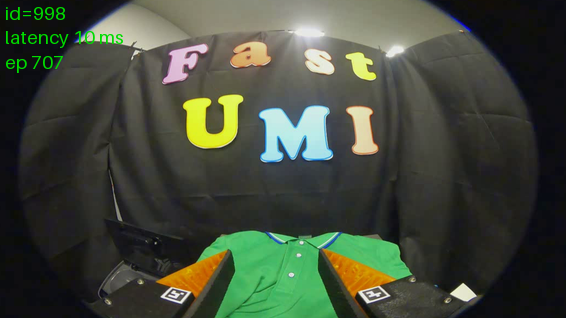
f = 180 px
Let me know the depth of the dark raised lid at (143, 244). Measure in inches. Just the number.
12.5
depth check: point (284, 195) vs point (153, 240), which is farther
point (284, 195)
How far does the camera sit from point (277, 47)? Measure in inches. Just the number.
34.0
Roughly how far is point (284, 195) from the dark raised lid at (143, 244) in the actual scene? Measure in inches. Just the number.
26.2
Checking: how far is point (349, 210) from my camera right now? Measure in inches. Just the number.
33.2
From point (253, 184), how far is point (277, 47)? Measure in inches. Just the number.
36.3
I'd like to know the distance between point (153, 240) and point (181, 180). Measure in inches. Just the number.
20.4
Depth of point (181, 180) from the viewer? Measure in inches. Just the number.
31.2
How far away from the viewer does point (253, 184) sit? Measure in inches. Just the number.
33.6
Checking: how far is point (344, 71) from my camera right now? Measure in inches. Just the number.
34.0
